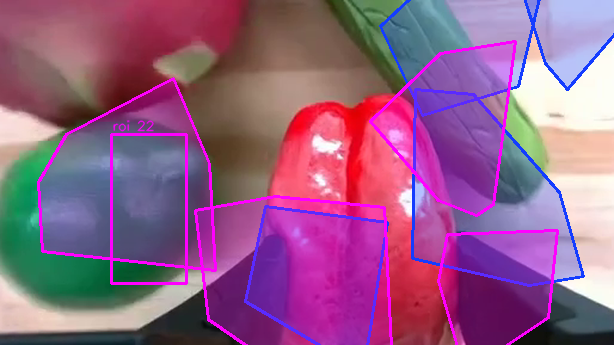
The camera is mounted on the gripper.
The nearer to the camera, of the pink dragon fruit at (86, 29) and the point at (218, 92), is the pink dragon fruit at (86, 29).
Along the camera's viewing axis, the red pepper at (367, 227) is 3.7 in out.
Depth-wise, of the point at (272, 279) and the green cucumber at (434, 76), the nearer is the point at (272, 279).
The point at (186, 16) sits 4.8 in from the camera.
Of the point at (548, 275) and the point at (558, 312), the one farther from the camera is the point at (548, 275).
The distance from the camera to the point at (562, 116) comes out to 5.8 in.
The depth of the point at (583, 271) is 5.7 in.
